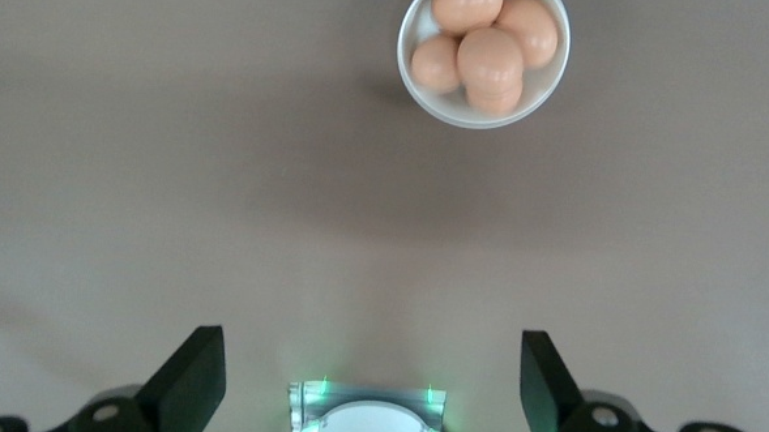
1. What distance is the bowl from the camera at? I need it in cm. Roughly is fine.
38 centimeters
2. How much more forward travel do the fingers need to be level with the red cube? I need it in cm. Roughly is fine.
This image doesn't seem to have a red cube in it.
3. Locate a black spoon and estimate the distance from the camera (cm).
I don't see the black spoon anywhere in the frame.
